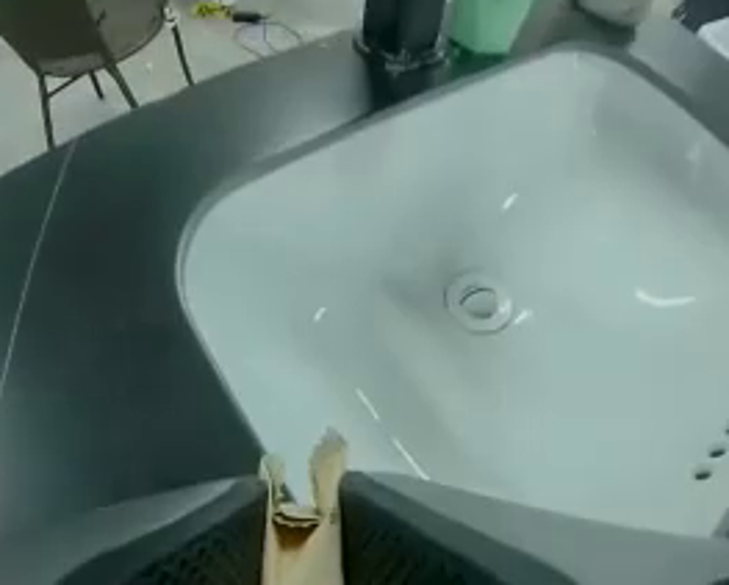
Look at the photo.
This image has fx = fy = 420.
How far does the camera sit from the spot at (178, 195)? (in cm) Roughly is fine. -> 21 cm or so.
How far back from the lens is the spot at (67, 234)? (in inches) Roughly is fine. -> Approximately 7 in.
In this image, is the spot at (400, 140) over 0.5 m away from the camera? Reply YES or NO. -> NO.
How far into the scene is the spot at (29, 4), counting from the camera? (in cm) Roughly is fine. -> Around 61 cm.
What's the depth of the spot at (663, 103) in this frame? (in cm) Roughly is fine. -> Looks like 33 cm.
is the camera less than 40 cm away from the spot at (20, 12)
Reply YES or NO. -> NO.
